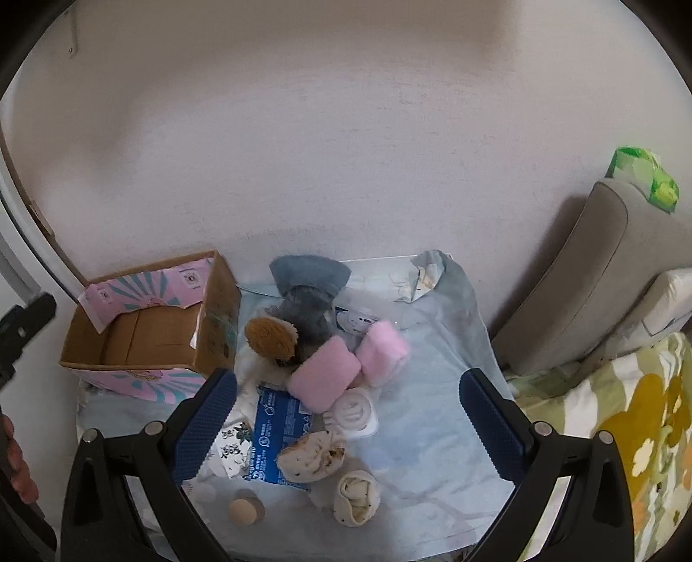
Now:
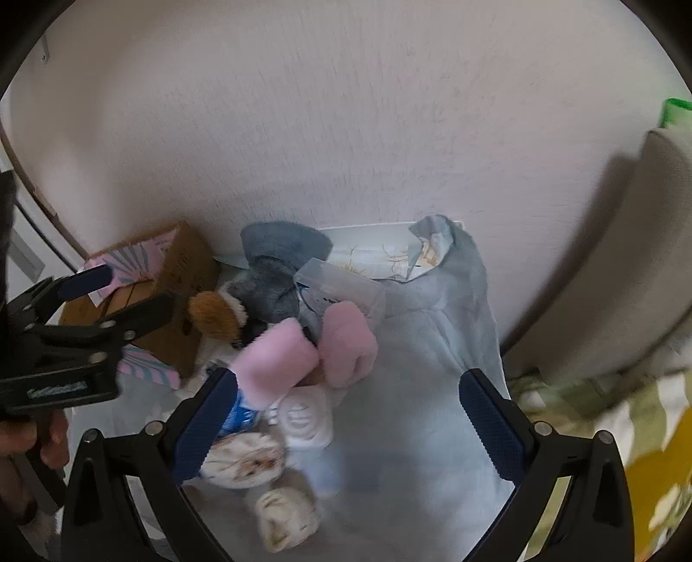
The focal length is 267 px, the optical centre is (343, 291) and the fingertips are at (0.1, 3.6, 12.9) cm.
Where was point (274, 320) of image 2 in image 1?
[319, 338]
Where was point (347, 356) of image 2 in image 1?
[388, 362]
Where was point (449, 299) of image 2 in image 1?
[444, 313]
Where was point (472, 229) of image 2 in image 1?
[459, 259]
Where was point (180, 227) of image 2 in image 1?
[213, 257]
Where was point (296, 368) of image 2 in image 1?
[347, 376]
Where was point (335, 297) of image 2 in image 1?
[372, 317]
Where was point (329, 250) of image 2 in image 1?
[348, 279]
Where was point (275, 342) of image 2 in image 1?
[329, 356]
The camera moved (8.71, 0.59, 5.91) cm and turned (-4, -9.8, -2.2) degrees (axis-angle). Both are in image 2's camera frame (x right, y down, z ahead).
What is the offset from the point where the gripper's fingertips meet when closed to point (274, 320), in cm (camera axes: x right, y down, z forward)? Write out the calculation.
Match in image 1: (319, 338)
Lens distortion: small
Without the rotation = (319, 338) rotated by (4, 9.8, 2.2) degrees = (363, 319)
Shift in x = 363 − 274 = 89 px
Pixels from centre = 363 − 343 = 20 px
Depth = (focal length × move right − pixels from centre × move ahead) / shift = (267 × 8.71 − 20 × 5.91) / 89 = (2325.57 − 118.2) / 89 = 2207.37 / 89 = 24.8 cm
Right of the camera = (x − centre x) × depth / focal length = (274 − 343) × 24.8 / 267 = -6.4 cm
Down from the camera = (y − centre y) × depth / focal length = (320 − 291) × 24.8 / 267 = 2.7 cm
From the fingertips = (right, down, depth) − fingertips = (-6.4, 2.7, 24.8) − (0.1, 3.6, 12.9) = (-6.5, -0.9, 11.9) cm
Would the fingertips close on that exact spot? no
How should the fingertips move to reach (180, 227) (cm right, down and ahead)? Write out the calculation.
Match in image 1: (213, 257)
Lens distortion: too large to triangulate
Depth ≈ 26.3 cm
Right of the camera ≈ -19.1 cm
Down from the camera ≈ -7.5 cm
From the fingertips = (right, down, depth) − fingertips = (-19.1, -7.5, 26.3) − (0.1, 3.6, 12.9) = (-19.2, -11.1, 13.4) cm
Would the fingertips close on that exact spot? no
